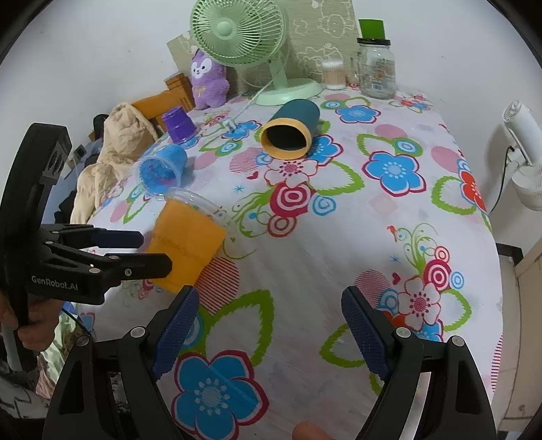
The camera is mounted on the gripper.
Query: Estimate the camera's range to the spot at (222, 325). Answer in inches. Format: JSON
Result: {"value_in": 6.3}
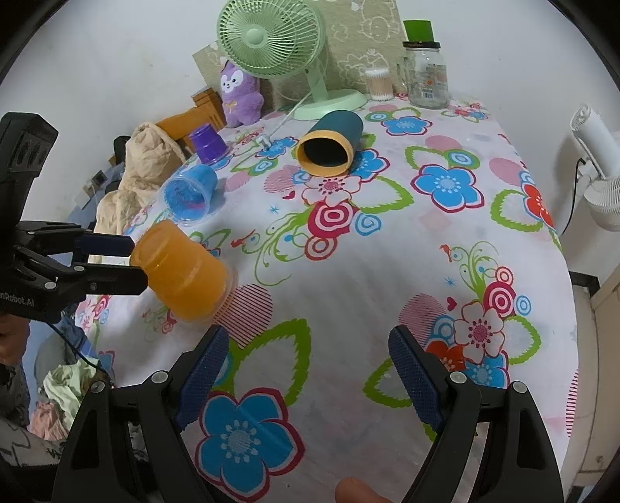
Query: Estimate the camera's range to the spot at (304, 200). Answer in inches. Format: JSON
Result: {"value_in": 10.1}
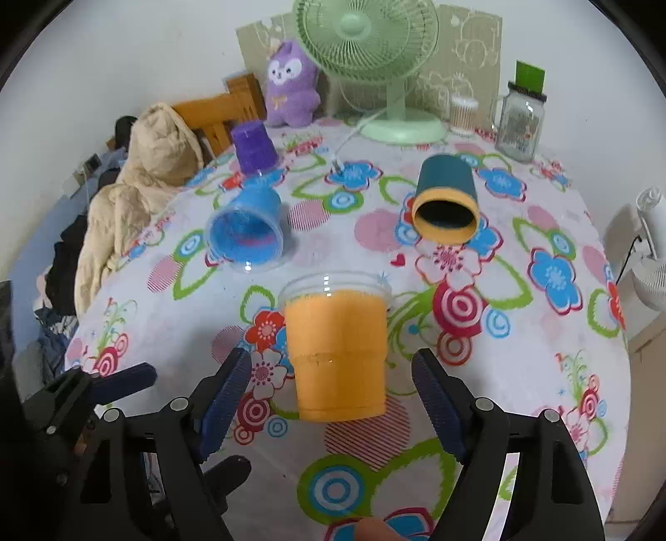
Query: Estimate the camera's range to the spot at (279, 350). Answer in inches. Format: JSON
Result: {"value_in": 7.9}
